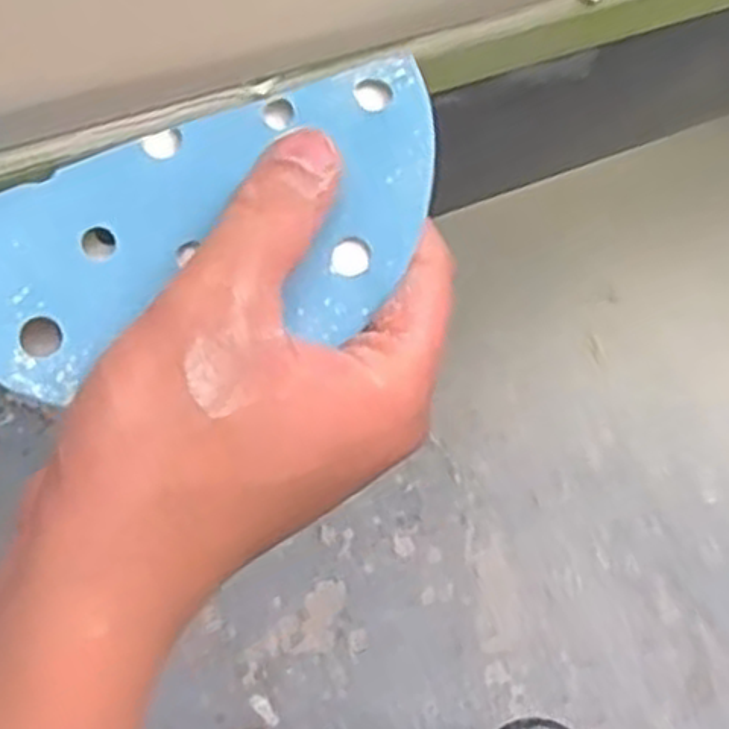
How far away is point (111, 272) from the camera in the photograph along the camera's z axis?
0.912ft

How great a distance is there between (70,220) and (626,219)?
2.143 ft

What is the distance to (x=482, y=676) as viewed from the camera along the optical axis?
698 mm

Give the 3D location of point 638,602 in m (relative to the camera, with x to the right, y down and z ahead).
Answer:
(0.186, 0.161, 0.721)

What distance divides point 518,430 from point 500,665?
0.565 feet

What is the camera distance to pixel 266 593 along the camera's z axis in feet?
2.35

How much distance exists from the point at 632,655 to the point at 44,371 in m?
0.54

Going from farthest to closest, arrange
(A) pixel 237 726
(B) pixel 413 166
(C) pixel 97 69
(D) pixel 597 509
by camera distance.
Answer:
1. (D) pixel 597 509
2. (A) pixel 237 726
3. (B) pixel 413 166
4. (C) pixel 97 69

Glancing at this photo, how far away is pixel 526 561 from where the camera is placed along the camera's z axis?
74.1 centimetres

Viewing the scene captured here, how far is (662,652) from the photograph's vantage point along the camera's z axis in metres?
0.70

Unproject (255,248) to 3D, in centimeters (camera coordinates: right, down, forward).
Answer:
(-2.6, -2.8, 25.9)

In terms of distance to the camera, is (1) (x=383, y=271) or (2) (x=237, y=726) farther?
(2) (x=237, y=726)

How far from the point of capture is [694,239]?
849 millimetres

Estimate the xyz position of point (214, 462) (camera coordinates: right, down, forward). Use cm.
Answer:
(-3.4, 2.2, 24.9)

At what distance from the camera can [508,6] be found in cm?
30.9

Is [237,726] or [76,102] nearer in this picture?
[76,102]

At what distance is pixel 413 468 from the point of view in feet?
2.52

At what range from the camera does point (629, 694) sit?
0.69 metres

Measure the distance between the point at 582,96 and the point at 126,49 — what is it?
0.18m

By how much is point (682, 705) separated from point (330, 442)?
512mm

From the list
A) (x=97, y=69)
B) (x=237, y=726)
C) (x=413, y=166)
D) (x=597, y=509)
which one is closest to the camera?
(x=97, y=69)

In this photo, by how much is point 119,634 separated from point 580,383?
1.985 ft

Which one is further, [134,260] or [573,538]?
[573,538]
